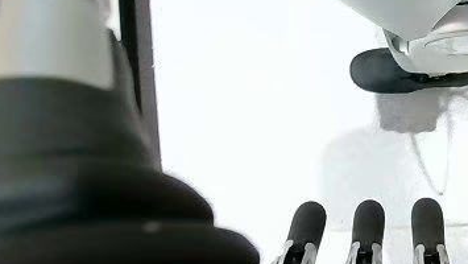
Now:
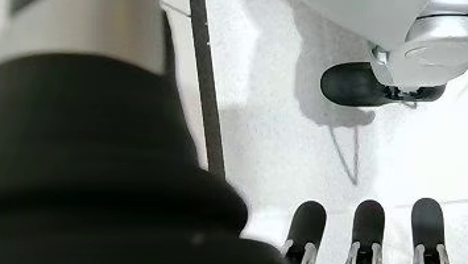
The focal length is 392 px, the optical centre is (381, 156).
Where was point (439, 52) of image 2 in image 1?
moved
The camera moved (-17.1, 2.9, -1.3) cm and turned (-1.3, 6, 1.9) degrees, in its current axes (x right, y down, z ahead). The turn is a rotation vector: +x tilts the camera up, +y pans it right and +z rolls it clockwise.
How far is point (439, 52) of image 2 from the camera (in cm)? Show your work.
In image 1: it moved, so can't triangulate
Estimated depth ≈ 29.2 cm
